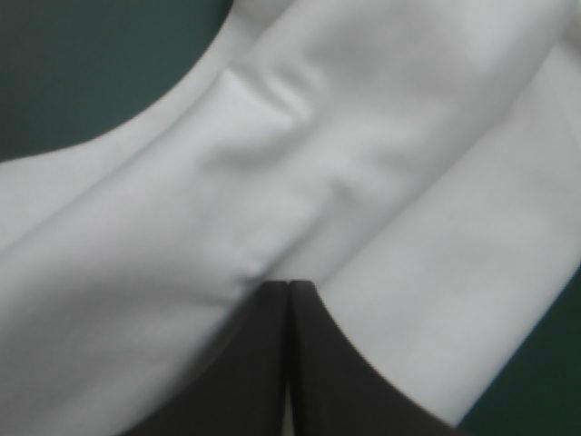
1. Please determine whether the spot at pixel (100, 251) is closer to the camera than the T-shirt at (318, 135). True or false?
True
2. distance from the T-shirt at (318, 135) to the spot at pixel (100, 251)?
The distance is about 6.2 centimeters.
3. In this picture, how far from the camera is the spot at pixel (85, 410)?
10.5 centimeters from the camera.
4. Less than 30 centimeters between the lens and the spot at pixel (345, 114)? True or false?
True
